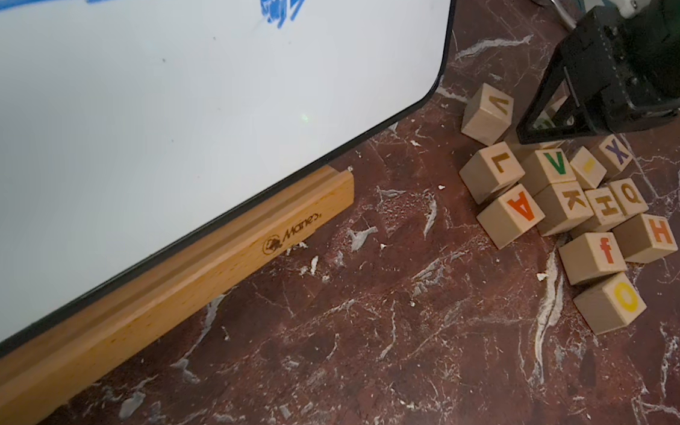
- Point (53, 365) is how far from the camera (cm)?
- 14.3 centimeters
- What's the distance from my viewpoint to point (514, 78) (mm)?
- 412 millimeters
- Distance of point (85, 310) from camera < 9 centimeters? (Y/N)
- N
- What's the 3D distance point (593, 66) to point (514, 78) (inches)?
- 6.4 inches
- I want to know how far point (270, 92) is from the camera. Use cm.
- 18.5 centimeters
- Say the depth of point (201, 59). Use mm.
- 157 millimeters
